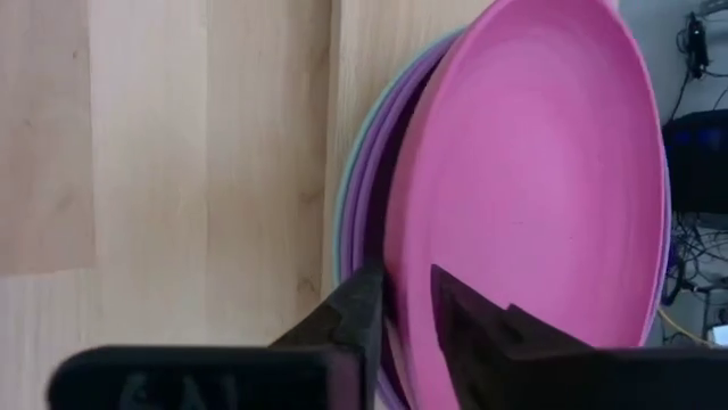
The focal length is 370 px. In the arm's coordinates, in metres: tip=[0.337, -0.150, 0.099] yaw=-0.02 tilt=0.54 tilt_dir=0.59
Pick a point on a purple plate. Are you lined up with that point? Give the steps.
Purple plate: at (363, 216)
Where the gripper would land: (400, 270)
Error right in the image ≈ -0.007 m
Error up in the image ≈ 0.015 m
Image right, in the arm's axes = (cos(yaw), sin(yaw)) = (cos(-0.02), sin(-0.02)) = (1.000, -0.020)
Image up, in the arm's axes = (-sin(yaw), cos(yaw)) = (0.020, 1.000)
Move = error right × image right + error up × image up = -0.007 × (1.000, -0.020) + 0.015 × (0.020, 1.000) = (-0.007, 0.015) m
New position = tip + move = (0.337, -0.150) + (-0.007, 0.015) = (0.330, -0.135) m
Length of the move = √((-0.007)² + 0.015²) = 0.017 m
Lined up (within 0.02 m)? 0.017 < 0.02, so yes
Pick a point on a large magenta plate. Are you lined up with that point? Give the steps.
Large magenta plate: at (535, 195)
Where the gripper would land: (400, 270)
Error right in the image ≈ 0.088 m
Error up in the image ≈ 0.021 m
Image right, in the arm's axes = (cos(yaw), sin(yaw)) = (cos(-0.02), sin(-0.02)) = (1.000, -0.020)
Image up, in the arm's axes = (-sin(yaw), cos(yaw)) = (0.020, 1.000)
Move = error right × image right + error up × image up = 0.088 × (1.000, -0.020) + 0.021 × (0.020, 1.000) = (0.088, 0.019) m
New position = tip + move = (0.337, -0.150) + (0.088, 0.019) = (0.425, -0.131) m
Length of the move = √(0.088² + 0.019²) = 0.090 m
Lined up (within 0.02 m)? 0.090 ≥ 0.02, so no
